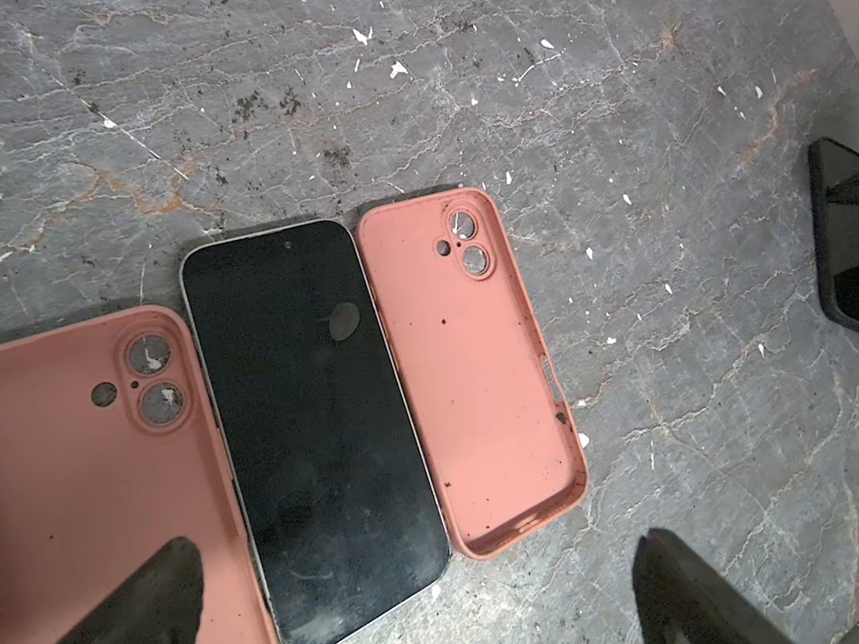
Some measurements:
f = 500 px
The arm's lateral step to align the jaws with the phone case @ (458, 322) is 0.8 inches to the right.
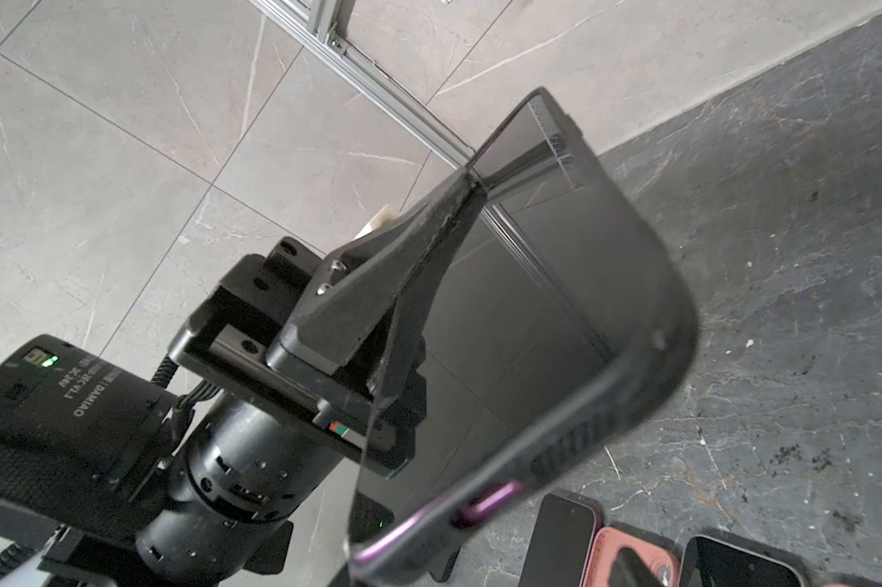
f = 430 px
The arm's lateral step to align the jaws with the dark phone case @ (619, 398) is 0.6 inches to the right.
